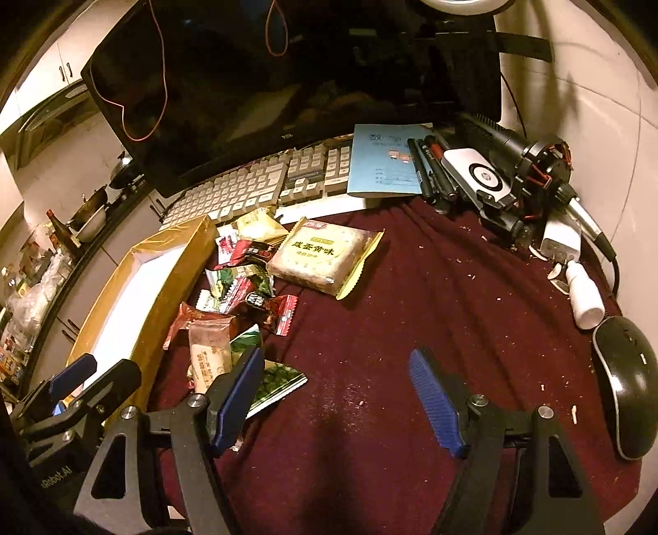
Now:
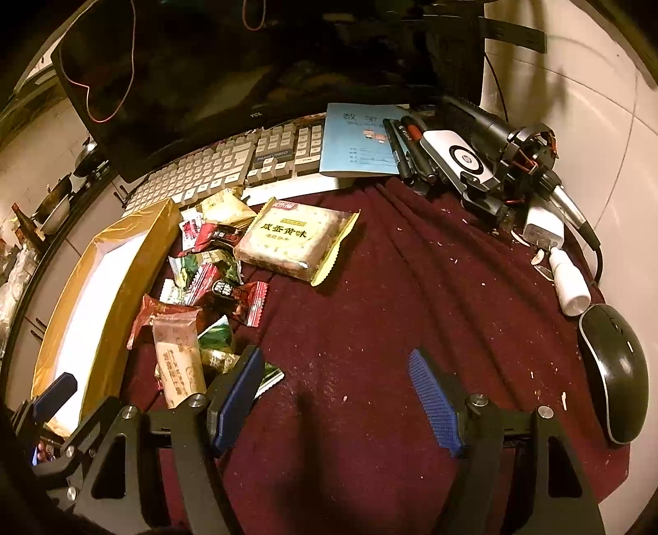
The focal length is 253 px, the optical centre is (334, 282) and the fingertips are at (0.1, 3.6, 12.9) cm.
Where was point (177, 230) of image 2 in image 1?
[214, 245]
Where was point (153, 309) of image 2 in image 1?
[189, 316]
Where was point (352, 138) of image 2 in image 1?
[378, 158]
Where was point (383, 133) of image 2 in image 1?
[408, 153]
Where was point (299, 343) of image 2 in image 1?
[322, 351]
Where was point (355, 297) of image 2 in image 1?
[377, 311]
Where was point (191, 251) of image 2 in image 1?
[227, 265]
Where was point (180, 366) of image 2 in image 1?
[212, 366]
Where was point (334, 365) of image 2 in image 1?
[353, 372]
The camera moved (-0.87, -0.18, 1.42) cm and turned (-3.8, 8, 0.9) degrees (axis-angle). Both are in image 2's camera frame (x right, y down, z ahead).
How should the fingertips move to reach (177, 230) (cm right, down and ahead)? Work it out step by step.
Match in image 1: (214, 245)
Lens distortion: too large to triangulate
Depth ≈ 27.2 cm
Right of the camera ≈ -19.9 cm
Down from the camera ≈ -6.6 cm
Offset = (right, down, depth) - fingertips = (-19.9, -6.6, 27.2) - (0.1, 3.6, 12.9) = (-20.0, -10.2, 14.3) cm
Between the fingers? no
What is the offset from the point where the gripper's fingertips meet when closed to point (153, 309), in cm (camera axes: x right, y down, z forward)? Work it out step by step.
Match in image 1: (189, 316)
Lens distortion: too large to triangulate
Depth ≈ 14.6 cm
Right of the camera ≈ -13.0 cm
Down from the camera ≈ 2.0 cm
Offset = (right, down, depth) - fingertips = (-13.0, 2.0, 14.6) - (0.1, 3.6, 12.9) = (-13.1, -1.6, 1.7) cm
Between the fingers? no
